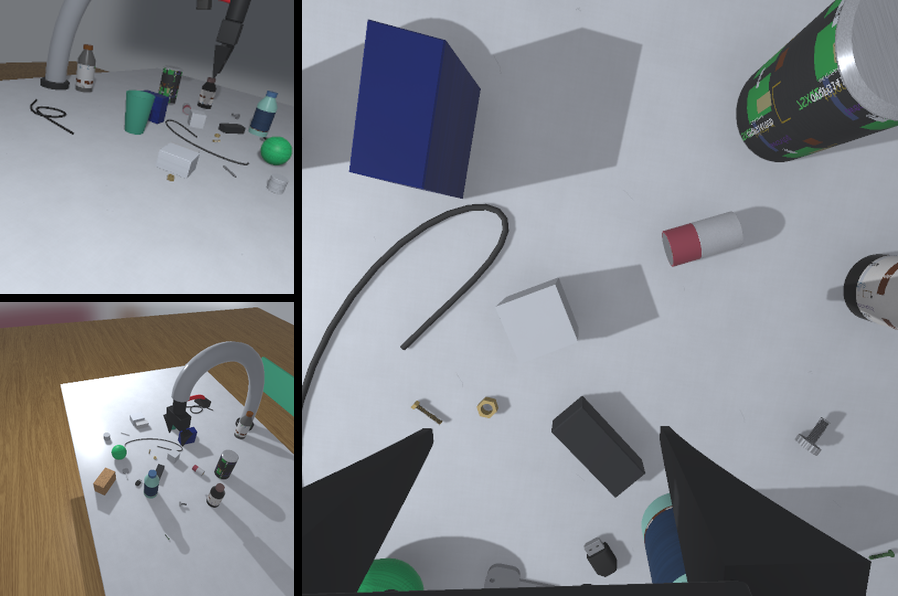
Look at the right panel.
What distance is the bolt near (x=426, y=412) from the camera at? about 30.5 cm
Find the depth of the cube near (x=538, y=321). about 26.1 cm
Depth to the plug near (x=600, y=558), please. about 32.5 cm
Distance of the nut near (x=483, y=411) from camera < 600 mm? yes
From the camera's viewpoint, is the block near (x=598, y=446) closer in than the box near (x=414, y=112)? no
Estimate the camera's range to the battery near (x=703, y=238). about 27.1 cm
